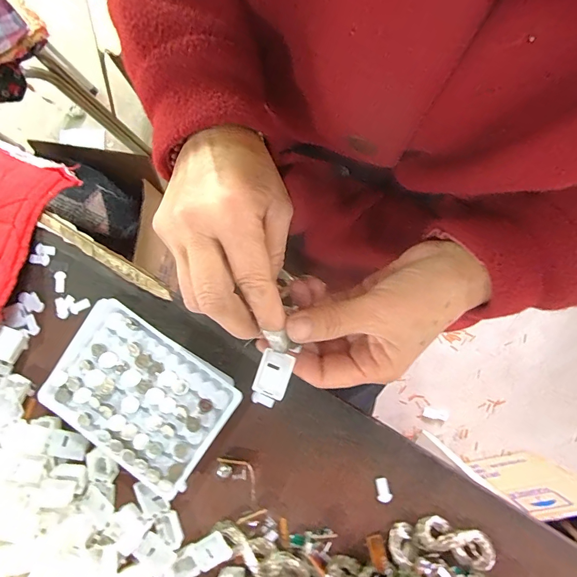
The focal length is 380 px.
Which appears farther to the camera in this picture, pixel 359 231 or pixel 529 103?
pixel 359 231

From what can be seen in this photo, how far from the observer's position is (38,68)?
28.08 inches

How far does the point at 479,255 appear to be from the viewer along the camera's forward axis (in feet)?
0.737

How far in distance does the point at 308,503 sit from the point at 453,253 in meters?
0.216

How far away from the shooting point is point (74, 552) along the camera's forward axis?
0.920 ft

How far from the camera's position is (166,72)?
8.59 inches

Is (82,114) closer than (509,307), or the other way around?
(509,307)

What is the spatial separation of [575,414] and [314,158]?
3.361 feet

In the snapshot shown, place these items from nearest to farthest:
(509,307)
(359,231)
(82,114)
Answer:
(509,307), (359,231), (82,114)

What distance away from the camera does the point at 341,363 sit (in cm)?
24.3

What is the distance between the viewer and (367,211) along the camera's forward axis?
366mm

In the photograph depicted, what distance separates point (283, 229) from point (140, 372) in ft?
0.542

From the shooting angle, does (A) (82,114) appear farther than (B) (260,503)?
Yes

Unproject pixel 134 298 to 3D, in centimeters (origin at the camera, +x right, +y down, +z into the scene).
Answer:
(-12.8, 0.8, 32.0)

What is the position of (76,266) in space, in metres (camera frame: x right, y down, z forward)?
(-0.181, -0.019, 0.328)

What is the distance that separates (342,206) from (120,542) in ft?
1.095

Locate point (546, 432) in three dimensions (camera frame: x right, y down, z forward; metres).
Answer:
(0.642, 0.359, 0.957)

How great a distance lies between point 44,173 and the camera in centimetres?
35.4

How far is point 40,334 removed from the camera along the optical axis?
326 millimetres

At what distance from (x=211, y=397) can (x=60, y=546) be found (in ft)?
0.506

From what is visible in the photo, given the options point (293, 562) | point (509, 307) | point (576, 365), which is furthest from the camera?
point (576, 365)

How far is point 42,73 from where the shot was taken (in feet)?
2.376

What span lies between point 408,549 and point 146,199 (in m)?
0.710
